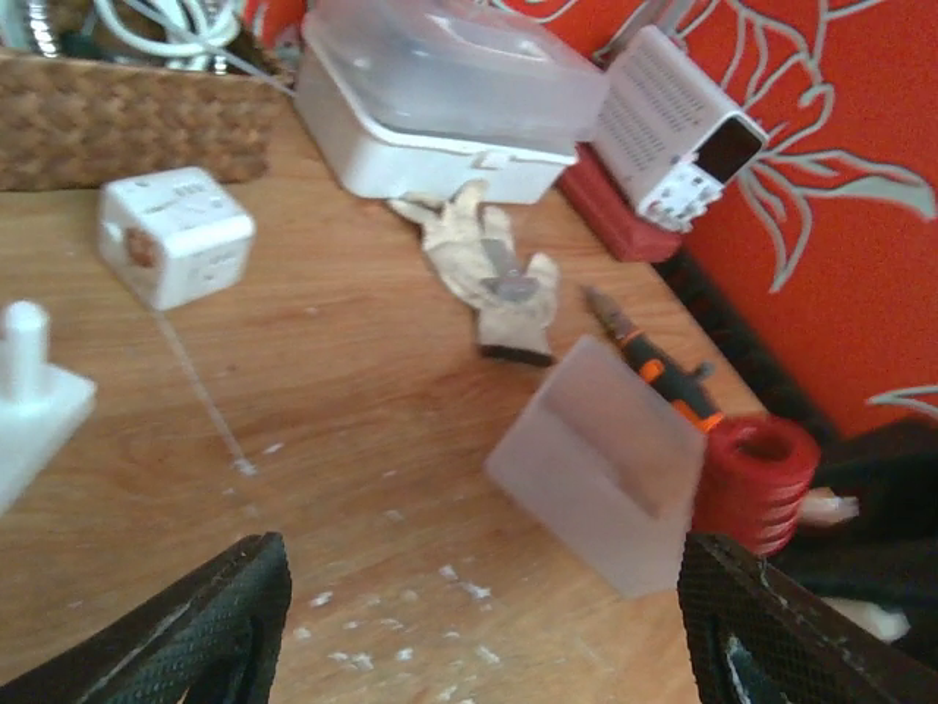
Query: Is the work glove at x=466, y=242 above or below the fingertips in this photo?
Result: The work glove at x=466, y=242 appears above the fingertips in the photo.
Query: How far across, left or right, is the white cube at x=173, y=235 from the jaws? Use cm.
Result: Approximately 16.2 cm to the left.
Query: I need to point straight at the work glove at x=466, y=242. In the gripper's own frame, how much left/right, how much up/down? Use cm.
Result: It's 1.7 cm to the left and 5.8 cm down in the gripper's frame.
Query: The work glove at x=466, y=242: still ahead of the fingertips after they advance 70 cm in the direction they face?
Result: No.
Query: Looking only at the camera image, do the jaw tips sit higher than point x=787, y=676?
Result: Yes.
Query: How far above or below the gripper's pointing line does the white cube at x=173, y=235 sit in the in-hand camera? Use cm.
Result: That's 0.2 cm up, gripper frame.
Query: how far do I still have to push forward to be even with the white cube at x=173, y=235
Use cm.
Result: Approx. 22.0 cm.
